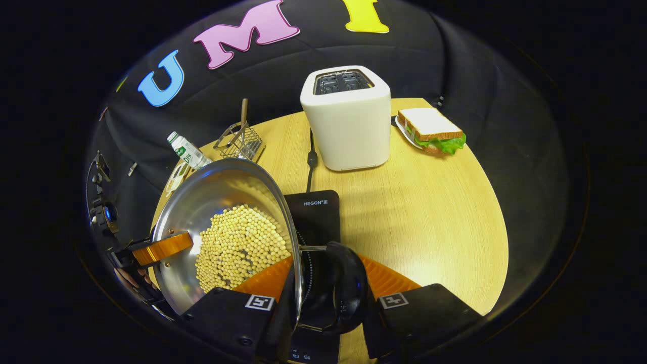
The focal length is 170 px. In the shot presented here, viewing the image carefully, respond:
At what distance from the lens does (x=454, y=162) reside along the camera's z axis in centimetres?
24.0

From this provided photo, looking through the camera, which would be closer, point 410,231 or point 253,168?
point 253,168

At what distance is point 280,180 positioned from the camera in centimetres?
33.7

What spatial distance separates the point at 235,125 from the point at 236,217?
298 mm

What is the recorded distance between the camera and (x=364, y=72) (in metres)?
0.213

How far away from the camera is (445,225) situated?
0.191 m

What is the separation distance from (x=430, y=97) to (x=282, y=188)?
771 mm

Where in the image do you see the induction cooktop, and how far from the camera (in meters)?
(316, 215), 0.211 meters

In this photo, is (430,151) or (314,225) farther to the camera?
(430,151)

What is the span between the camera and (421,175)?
9.87 inches

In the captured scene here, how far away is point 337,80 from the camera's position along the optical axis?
245mm

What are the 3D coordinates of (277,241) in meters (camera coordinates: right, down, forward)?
(-0.054, 0.072, 0.173)

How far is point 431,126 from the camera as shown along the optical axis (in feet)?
0.788

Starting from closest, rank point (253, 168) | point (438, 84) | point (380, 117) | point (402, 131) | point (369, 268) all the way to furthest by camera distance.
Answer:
point (369, 268)
point (253, 168)
point (380, 117)
point (402, 131)
point (438, 84)

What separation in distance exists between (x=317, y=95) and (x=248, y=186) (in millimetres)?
159

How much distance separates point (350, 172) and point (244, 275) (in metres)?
0.258

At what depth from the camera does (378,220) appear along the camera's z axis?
23.2cm

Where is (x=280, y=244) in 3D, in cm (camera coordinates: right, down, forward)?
(-5.0, 7.5, 17.0)
